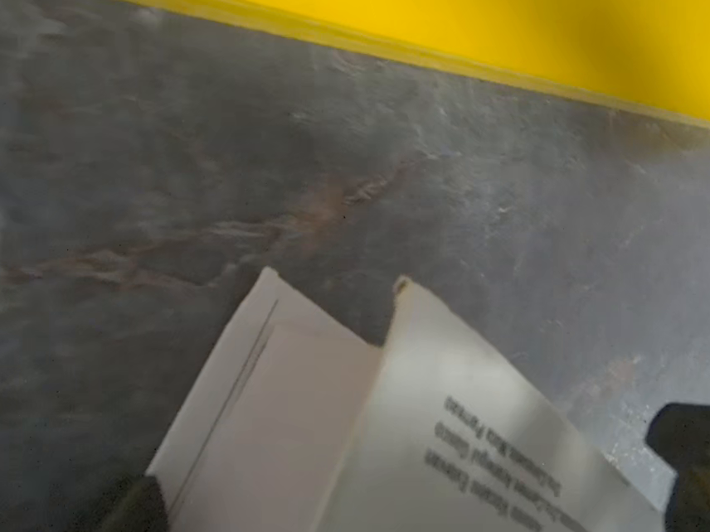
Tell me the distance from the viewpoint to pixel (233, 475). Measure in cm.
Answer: approx. 10.7 centimetres
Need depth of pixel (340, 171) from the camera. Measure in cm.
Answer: approx. 13.4 centimetres
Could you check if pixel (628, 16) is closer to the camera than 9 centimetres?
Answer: no
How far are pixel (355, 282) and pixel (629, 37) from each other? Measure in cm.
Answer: approx. 15.5 centimetres
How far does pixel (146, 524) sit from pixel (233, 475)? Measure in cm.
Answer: approx. 1.5 centimetres
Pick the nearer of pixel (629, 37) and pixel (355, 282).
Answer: pixel (355, 282)
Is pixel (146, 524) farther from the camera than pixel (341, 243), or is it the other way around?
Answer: pixel (341, 243)
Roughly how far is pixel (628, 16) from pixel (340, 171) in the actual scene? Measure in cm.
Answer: approx. 15.0 centimetres
